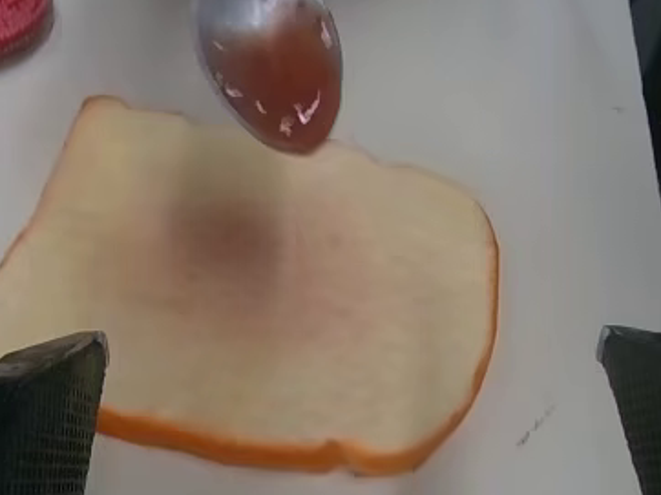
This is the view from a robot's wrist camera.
| the point at (269, 201) observed depth | 20.6 cm |
| the point at (426, 150) vs the point at (188, 353) nearer | the point at (188, 353) |
| the point at (366, 183) observed depth | 21.7 cm |
| the point at (289, 294) distance from viewpoint | 19.0 cm |
| sensor-to-point at (214, 274) distance | 19.0 cm |
| camera-to-point at (156, 252) distance | 19.1 cm |
